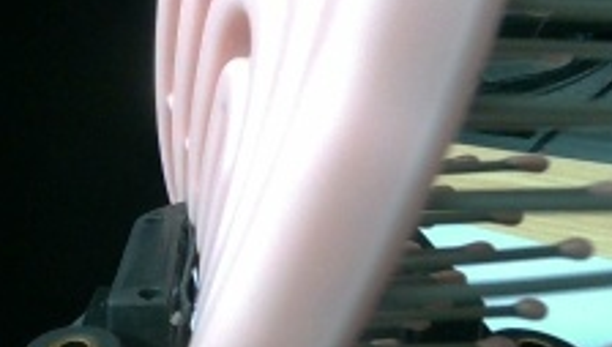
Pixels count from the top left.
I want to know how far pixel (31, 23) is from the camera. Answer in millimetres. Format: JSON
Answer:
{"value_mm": 919}
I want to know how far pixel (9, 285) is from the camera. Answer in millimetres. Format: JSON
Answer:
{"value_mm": 961}
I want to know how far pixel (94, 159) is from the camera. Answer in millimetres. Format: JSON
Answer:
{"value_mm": 1022}
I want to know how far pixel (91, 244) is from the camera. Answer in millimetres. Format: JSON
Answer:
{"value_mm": 1042}
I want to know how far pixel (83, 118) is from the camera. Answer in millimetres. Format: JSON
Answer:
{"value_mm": 998}
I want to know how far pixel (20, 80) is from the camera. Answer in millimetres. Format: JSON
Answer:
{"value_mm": 924}
